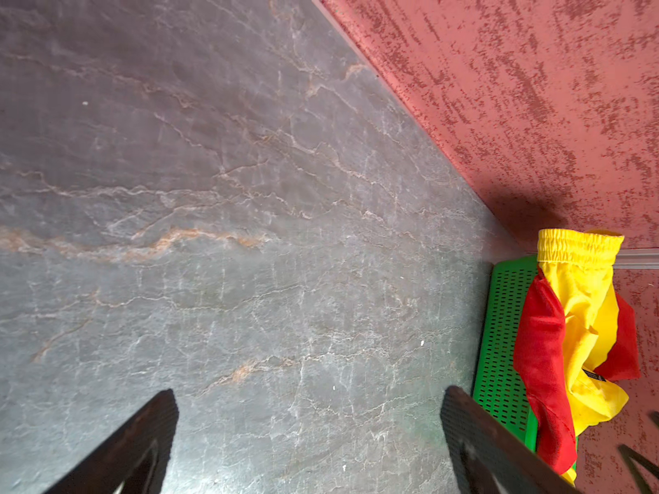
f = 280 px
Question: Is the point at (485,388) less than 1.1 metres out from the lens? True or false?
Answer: true

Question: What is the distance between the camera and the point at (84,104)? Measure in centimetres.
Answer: It's 15.8 centimetres away.

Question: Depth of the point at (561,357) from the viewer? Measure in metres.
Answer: The depth is 0.420 metres.

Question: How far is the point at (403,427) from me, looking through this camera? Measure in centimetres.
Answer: Around 36.5 centimetres.

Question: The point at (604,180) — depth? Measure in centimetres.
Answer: The point at (604,180) sits about 47.8 centimetres away.

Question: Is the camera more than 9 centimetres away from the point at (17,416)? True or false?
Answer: true

